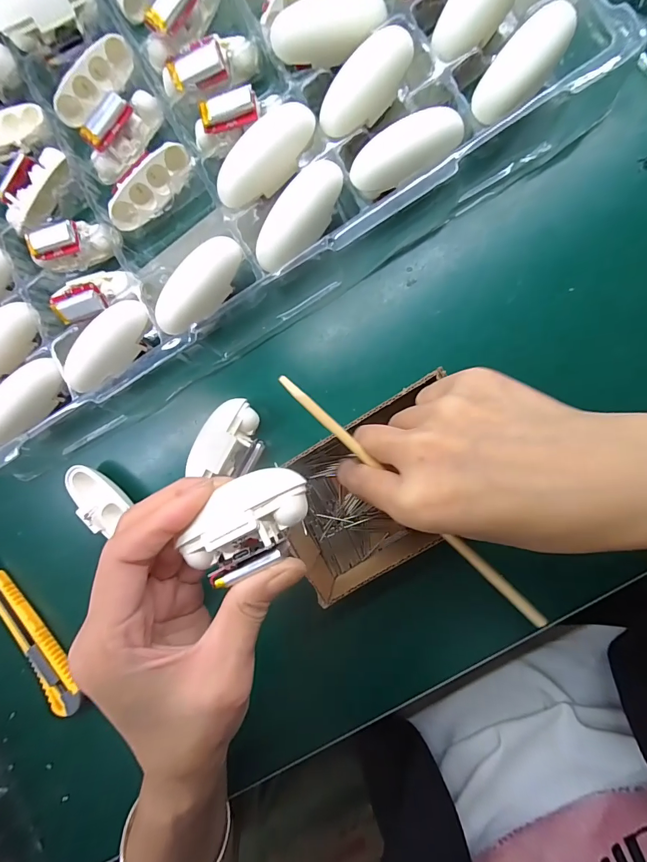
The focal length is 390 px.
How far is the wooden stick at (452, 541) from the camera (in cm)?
20.4
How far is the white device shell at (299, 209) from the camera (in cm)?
22.3
